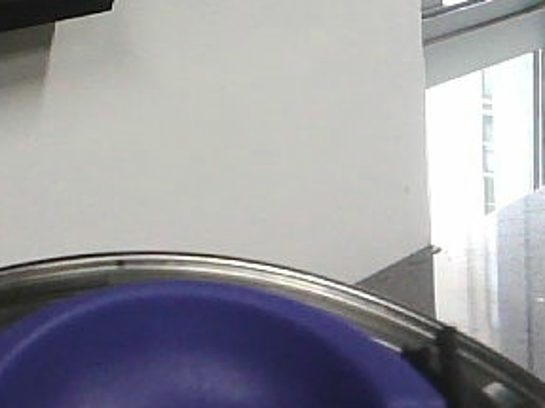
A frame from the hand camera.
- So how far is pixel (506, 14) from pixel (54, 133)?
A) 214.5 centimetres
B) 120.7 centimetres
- B) 120.7 centimetres
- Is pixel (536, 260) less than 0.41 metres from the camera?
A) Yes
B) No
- B) No
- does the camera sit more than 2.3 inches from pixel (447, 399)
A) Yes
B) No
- A) Yes
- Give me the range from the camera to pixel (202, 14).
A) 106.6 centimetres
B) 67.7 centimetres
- B) 67.7 centimetres
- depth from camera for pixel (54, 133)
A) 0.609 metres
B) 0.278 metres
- A) 0.609 metres
